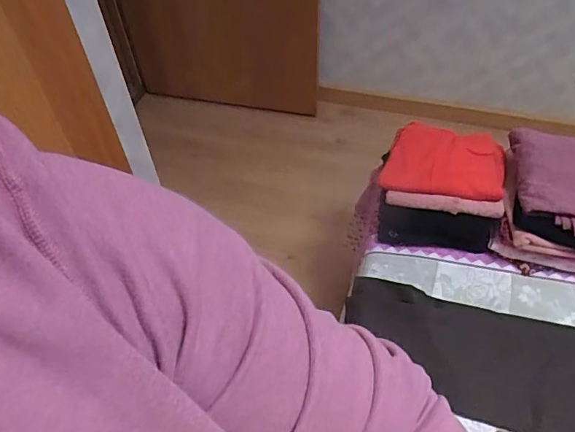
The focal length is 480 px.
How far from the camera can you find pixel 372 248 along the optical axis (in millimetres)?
1019

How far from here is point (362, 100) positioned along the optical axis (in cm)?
210.4

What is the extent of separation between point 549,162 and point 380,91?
1188 mm

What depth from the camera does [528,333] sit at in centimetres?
87.9

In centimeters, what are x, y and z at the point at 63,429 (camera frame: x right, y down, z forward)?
(-7.3, 6.9, 15.7)

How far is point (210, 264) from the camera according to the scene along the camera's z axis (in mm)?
199

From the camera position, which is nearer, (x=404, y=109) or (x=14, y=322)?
(x=14, y=322)

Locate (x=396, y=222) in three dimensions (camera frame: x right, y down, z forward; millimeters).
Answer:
(230, 13, 998)

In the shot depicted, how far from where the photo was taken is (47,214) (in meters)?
0.158

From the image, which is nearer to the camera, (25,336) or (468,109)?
(25,336)

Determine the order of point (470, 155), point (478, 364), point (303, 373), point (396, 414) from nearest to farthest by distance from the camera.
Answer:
point (303, 373), point (396, 414), point (478, 364), point (470, 155)

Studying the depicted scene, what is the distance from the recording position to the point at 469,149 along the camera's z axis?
3.324ft

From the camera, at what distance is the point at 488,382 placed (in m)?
0.831

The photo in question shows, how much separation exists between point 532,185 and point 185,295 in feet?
2.896

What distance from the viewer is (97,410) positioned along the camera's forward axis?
16.2 centimetres

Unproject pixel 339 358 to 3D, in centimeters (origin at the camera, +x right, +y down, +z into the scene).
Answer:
(2.6, 7.2, 24.1)

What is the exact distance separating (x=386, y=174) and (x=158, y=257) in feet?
2.895

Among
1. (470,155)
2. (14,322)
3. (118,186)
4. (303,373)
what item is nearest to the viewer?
(14,322)

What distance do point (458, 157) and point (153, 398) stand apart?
939 millimetres

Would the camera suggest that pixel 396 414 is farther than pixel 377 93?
No

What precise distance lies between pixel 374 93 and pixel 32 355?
6.641ft

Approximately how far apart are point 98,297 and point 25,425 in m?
0.043

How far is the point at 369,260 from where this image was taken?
1.003 metres
